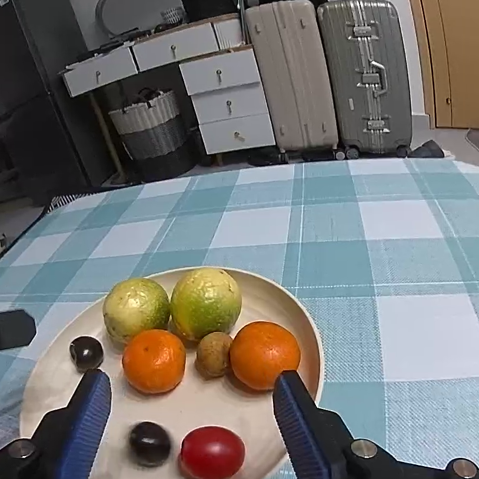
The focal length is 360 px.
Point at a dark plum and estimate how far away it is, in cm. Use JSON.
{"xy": [150, 444], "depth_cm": 18.4}
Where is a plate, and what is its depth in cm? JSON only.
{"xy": [313, 355], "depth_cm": 19.9}
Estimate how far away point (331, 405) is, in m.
0.20
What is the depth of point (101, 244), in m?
0.46
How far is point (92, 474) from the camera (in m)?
0.19
